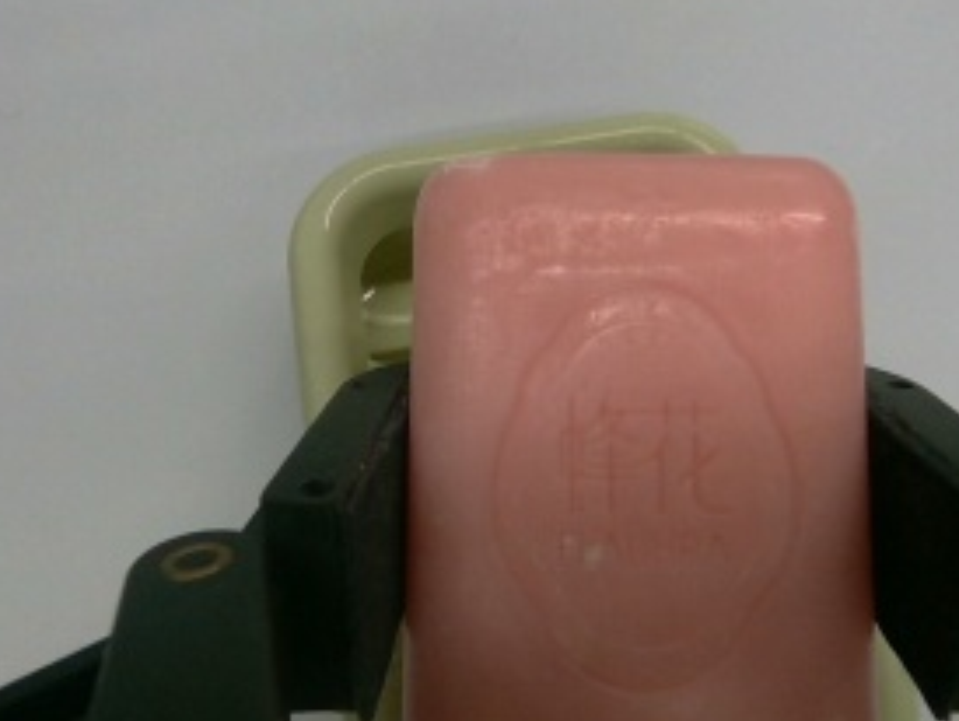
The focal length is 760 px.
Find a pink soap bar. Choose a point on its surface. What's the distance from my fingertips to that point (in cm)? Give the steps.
Where the fingertips would meet: at (607, 425), depth ~ 11.4 cm
Pink soap bar: at (642, 565), depth ~ 7.8 cm
Forward = object depth - fingertip depth = 7.8 - 11.4 = -3.6 cm
Right of the fingertips ~ 0.1 cm
Down from the fingertips ~ 1.2 cm
Straight-line distance = sqrt(forward**2 + right**2 + down**2) = sqrt((-3.6)**2 + 0.1**2 + 1.2**2) = 3.8 cm
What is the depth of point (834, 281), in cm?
8.3
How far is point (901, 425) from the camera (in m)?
0.08
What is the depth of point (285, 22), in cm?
17.8
